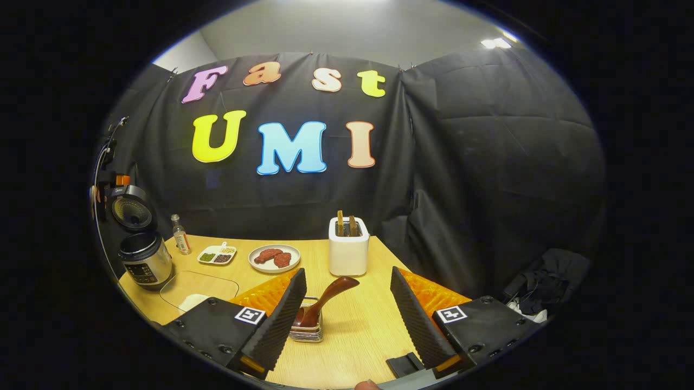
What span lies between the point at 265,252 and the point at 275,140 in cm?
62.8

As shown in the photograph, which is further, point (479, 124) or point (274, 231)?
point (274, 231)

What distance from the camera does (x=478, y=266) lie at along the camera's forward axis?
59.3 cm

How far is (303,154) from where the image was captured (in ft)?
2.855

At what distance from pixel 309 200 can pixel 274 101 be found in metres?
0.682

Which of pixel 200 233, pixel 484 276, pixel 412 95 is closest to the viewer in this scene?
pixel 484 276

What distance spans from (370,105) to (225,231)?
1.206 metres

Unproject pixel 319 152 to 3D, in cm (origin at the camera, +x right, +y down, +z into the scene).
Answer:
(-15.2, -27.6, 89.4)

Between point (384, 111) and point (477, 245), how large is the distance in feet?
3.342

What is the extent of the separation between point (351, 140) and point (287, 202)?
1.728 feet

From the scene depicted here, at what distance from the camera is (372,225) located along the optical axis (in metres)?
1.047

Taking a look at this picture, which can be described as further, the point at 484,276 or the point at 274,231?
the point at 274,231

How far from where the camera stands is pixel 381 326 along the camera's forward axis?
0.286m

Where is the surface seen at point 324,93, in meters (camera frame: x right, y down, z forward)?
(-0.141, -0.710, 0.863)

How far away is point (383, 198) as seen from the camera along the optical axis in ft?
3.364

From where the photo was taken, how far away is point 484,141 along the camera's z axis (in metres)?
0.567

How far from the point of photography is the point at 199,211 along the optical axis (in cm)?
71.3

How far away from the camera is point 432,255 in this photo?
77.4 cm

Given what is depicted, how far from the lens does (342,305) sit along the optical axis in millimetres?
370

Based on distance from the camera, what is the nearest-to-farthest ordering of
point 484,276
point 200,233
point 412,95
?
point 484,276
point 200,233
point 412,95

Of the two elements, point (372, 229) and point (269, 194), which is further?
point (372, 229)

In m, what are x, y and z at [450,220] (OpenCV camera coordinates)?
(0.526, 0.132, 0.786)

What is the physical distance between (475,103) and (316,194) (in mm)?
999
